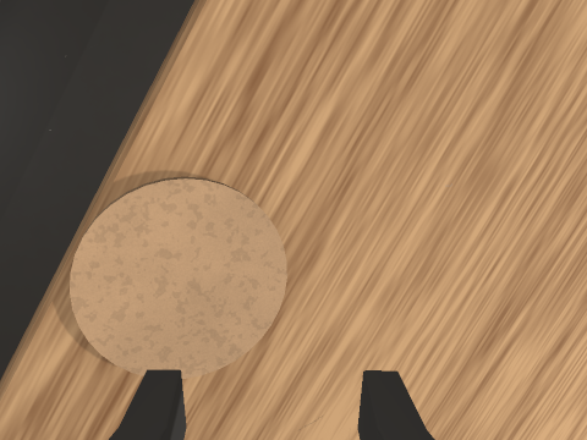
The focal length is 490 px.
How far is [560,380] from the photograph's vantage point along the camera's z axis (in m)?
0.290

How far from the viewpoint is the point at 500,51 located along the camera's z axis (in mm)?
217

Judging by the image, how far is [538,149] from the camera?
23.9 cm

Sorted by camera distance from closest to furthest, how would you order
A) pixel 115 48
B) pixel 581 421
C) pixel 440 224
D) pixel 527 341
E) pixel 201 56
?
pixel 201 56 → pixel 440 224 → pixel 527 341 → pixel 581 421 → pixel 115 48

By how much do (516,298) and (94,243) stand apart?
0.210 metres

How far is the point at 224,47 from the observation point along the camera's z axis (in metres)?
0.178

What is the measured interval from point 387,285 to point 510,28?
4.90 inches

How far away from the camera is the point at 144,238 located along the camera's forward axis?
18.4cm

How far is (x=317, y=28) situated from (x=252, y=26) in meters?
0.026

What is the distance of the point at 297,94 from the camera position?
0.631 feet

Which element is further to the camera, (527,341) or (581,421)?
(581,421)

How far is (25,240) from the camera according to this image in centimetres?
90.4

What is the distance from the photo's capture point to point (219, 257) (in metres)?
0.196

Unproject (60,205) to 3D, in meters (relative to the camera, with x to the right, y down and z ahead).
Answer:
(-0.445, -0.027, 0.909)

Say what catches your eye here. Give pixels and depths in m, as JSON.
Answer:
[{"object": "coaster", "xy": [177, 276], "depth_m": 0.192}]

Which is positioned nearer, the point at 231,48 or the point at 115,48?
the point at 231,48

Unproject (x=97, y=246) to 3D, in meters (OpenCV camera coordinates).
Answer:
(-0.073, 0.010, 0.178)

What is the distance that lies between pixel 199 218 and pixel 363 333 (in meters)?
0.100
